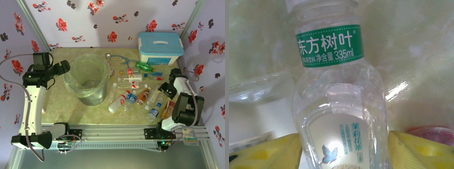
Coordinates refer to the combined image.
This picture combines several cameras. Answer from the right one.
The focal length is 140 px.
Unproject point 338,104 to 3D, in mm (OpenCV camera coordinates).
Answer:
(-2, 12, 86)

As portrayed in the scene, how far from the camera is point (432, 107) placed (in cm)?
12.9

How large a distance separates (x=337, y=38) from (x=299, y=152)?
7.8 centimetres

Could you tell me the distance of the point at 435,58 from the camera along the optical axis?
0.372ft

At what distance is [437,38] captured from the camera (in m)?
0.11

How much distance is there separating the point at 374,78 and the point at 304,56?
0.06m

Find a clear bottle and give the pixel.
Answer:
(334, 105)

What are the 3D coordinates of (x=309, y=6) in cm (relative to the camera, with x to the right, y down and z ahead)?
(-2.6, -6.2, 10.8)

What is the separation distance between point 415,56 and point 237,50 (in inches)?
6.23

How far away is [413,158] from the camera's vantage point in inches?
2.38

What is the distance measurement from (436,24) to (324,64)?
0.305ft

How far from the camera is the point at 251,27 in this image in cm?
11.6

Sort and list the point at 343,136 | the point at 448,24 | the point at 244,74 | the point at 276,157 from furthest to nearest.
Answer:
the point at 244,74
the point at 448,24
the point at 343,136
the point at 276,157

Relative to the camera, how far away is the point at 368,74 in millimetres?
117

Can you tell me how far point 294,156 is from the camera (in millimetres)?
80

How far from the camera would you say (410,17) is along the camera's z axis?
0.10 meters

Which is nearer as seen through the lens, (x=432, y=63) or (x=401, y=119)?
(x=432, y=63)

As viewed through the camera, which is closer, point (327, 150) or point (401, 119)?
point (327, 150)
